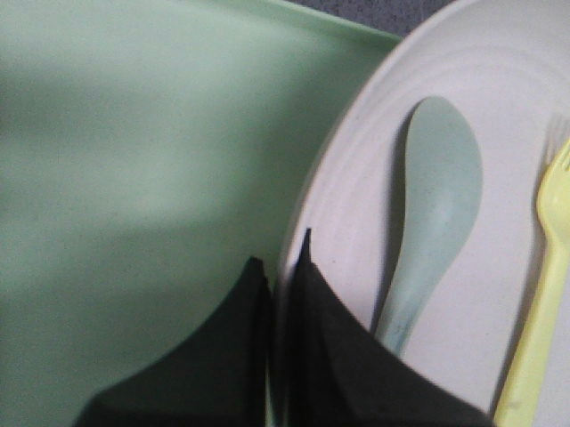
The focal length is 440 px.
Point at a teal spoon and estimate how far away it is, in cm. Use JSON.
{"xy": [443, 173], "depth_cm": 18.0}
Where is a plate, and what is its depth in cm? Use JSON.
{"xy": [495, 57], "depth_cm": 17.7}
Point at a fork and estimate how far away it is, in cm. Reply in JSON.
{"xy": [517, 404], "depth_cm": 20.8}
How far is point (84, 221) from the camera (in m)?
0.143
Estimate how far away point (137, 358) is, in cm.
14.6
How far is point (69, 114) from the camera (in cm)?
14.6
